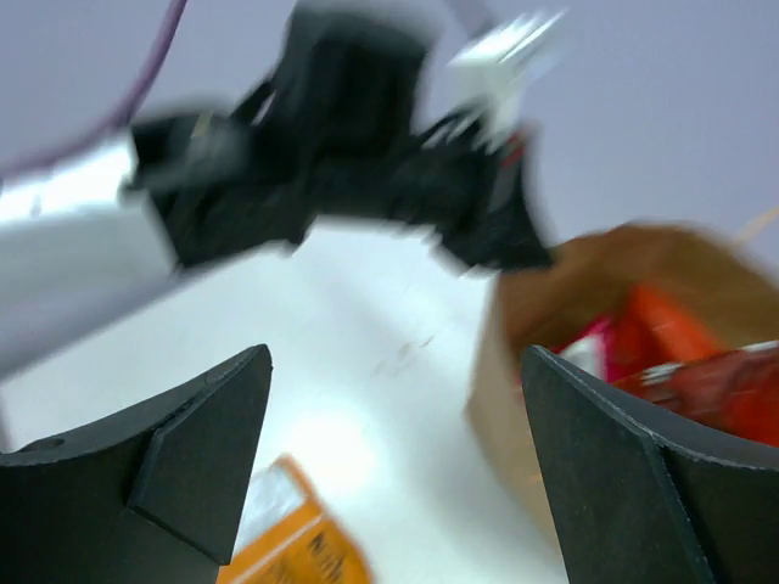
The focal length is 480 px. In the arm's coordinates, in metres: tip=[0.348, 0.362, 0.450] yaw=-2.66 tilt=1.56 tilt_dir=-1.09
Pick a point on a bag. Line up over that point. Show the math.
Bag: at (539, 307)
Spot straight below the gripper: (395, 582)
Offset right in the image ~ 0.125 m
Offset up in the image ~ 0.178 m
Image right, in the arm's axes = (cos(yaw), sin(yaw)) = (cos(-2.66), sin(-2.66)) = (-0.886, -0.463)
Image up, in the arm's axes = (-sin(yaw), cos(yaw)) = (0.463, -0.886)
Move = offset right * image right + offset up * image up = 0.125 * (-0.886, -0.463) + 0.178 * (0.463, -0.886) = (-0.028, -0.216) m
New position = tip + move = (0.348, 0.362) + (-0.028, -0.216) = (0.320, 0.146) m
Distance to move = sqrt((-0.028)**2 + (-0.216)**2) = 0.218 m
Already lined up (within 0.02 m)? 0.218 >= 0.02, so no
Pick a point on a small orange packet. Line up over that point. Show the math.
Small orange packet: at (290, 542)
Spot straight below the gripper: (395, 582)
Offset right in the image ~ -0.102 m
Offset up in the image ~ 0.027 m
Image right, in the arm's axes = (cos(yaw), sin(yaw)) = (cos(-2.66), sin(-2.66)) = (-0.886, -0.463)
Image up, in the arm's axes = (-sin(yaw), cos(yaw)) = (0.463, -0.886)
Move = offset right * image right + offset up * image up = -0.102 * (-0.886, -0.463) + 0.027 * (0.463, -0.886) = (0.103, 0.023) m
New position = tip + move = (0.348, 0.362) + (0.103, 0.023) = (0.451, 0.385) m
Distance to move = sqrt(0.103**2 + 0.023**2) = 0.106 m
Already lined up (within 0.02 m)? 0.106 >= 0.02, so no
